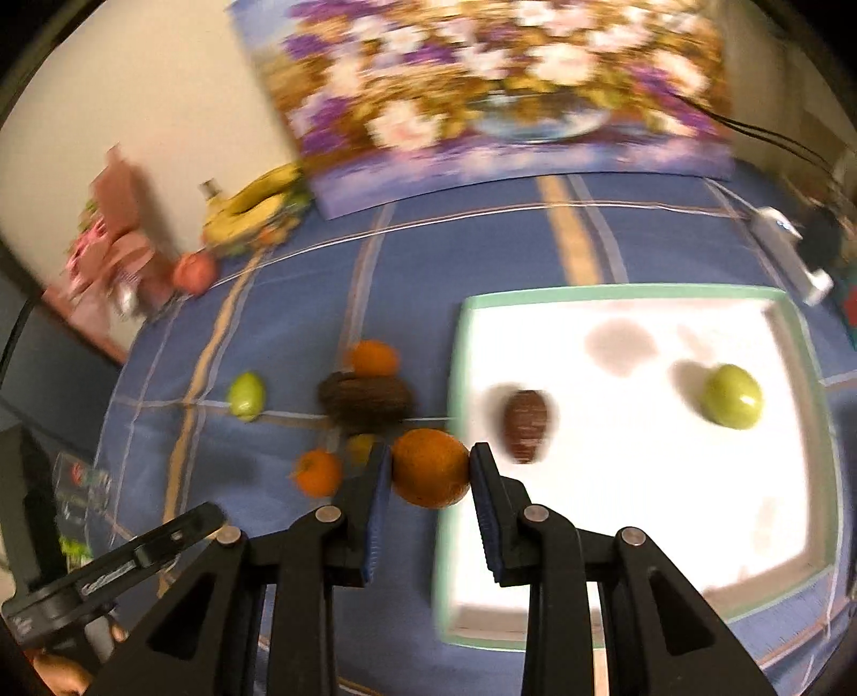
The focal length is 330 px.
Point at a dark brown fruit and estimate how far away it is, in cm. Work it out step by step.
Pixel: (525, 411)
Opposite edges: (512, 455), (535, 390)
Size in pixels = √((535 − 512)² + (455 − 390)²) = 69 px
Actual size ≈ 4.0 cm
Depth = focal length × actual size ÷ size in pixels = 330 × 4.0 ÷ 69 = 19.1 cm
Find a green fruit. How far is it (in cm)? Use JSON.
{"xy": [248, 390], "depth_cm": 26.5}
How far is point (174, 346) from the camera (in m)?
0.412
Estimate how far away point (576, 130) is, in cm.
26.9
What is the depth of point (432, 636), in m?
0.151
